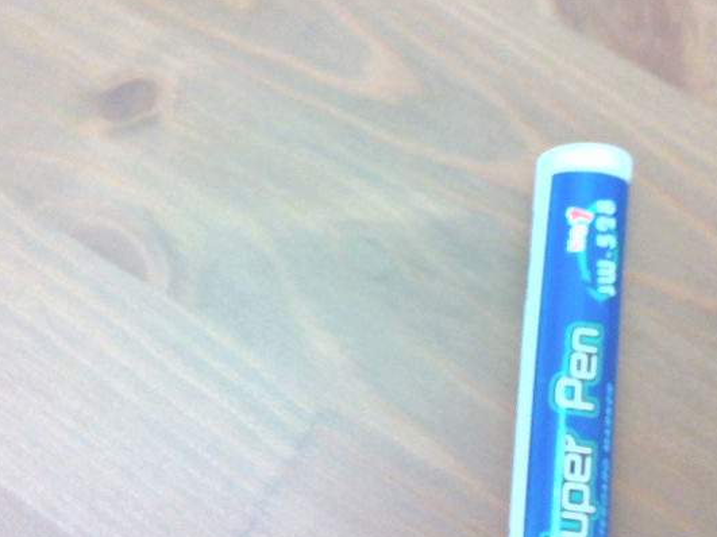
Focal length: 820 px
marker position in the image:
(569, 396)
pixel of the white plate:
no white plate in view
